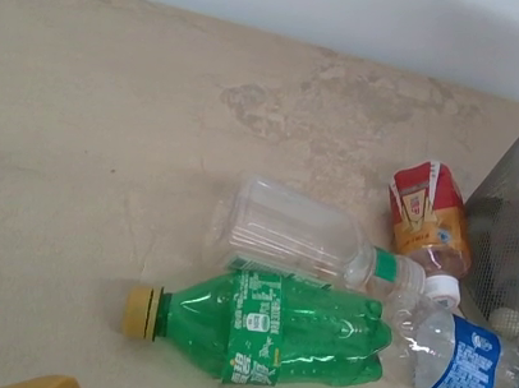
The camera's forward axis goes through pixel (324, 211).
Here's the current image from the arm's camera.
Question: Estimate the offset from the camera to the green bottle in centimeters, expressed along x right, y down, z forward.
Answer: [-4.1, 6.9, 29.2]

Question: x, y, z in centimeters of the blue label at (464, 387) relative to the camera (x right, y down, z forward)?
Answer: [9.5, 11.9, 33.6]

